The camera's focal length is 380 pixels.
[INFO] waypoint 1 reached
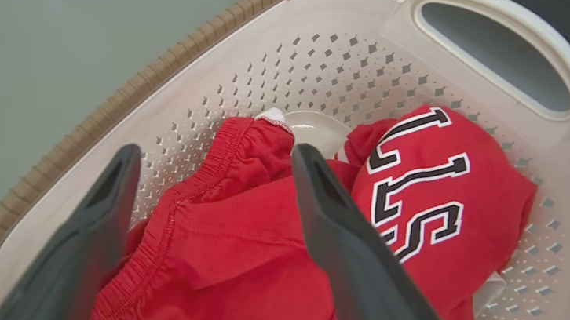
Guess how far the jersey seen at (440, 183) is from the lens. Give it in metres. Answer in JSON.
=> {"estimate_m": 0.240}
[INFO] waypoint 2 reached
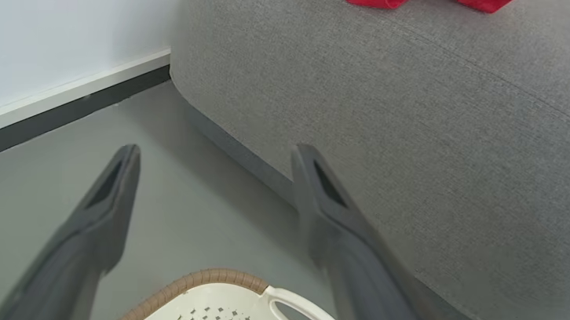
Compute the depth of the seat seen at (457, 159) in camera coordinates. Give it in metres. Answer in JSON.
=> {"estimate_m": 0.363}
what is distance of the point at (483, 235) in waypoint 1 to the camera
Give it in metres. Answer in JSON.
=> {"estimate_m": 0.248}
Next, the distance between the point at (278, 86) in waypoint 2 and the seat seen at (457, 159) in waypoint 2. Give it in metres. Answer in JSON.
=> {"estimate_m": 0.185}
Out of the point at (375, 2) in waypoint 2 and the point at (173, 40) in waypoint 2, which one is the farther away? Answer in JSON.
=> {"estimate": "point at (173, 40) in waypoint 2"}
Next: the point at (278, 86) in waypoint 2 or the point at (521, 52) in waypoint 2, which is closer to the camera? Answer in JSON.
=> {"estimate": "point at (521, 52) in waypoint 2"}
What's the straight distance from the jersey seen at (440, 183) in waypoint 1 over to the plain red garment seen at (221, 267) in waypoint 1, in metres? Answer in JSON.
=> {"estimate_m": 0.137}
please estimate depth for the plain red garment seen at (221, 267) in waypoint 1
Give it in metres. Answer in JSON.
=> {"estimate_m": 0.218}
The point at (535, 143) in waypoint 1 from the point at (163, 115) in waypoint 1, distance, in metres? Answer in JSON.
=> {"estimate_m": 0.210}
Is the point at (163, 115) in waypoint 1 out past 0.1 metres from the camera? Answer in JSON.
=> {"estimate": true}
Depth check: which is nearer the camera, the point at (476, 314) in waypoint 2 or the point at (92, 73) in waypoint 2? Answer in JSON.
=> {"estimate": "point at (476, 314) in waypoint 2"}
